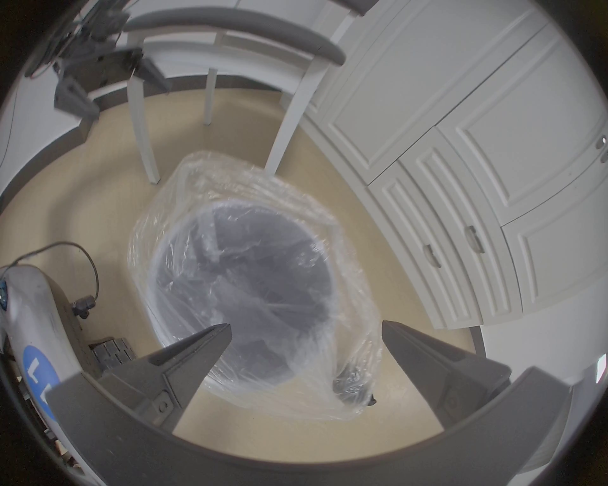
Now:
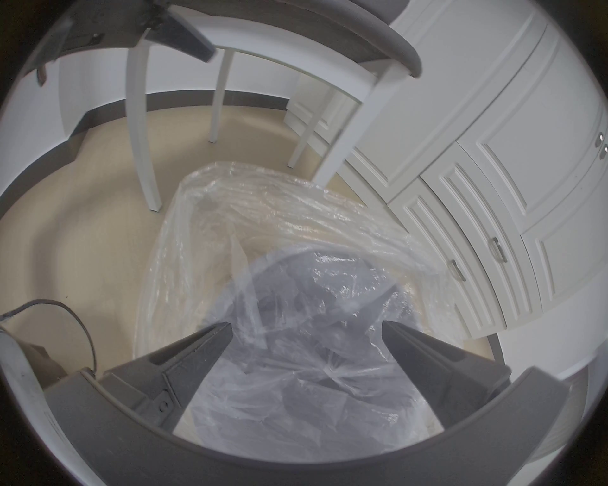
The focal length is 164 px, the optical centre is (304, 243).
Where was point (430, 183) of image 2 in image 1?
[408, 167]
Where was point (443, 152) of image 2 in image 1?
[422, 136]
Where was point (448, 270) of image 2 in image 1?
[423, 254]
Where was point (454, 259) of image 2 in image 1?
[429, 244]
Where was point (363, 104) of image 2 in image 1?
[294, 94]
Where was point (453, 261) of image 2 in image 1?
[429, 246]
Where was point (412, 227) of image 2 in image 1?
[390, 209]
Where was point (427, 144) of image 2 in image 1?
[407, 128]
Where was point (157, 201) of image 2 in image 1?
[156, 176]
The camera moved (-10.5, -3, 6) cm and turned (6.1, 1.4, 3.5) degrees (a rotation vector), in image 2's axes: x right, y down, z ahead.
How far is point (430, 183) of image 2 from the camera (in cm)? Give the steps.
Same point in image 1: (408, 167)
Lens distortion: too large to triangulate
Depth by eye ≈ 48.2 cm
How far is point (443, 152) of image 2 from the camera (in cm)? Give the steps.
Same point in image 1: (422, 136)
Lens distortion: too large to triangulate
Depth by eye ≈ 40.8 cm
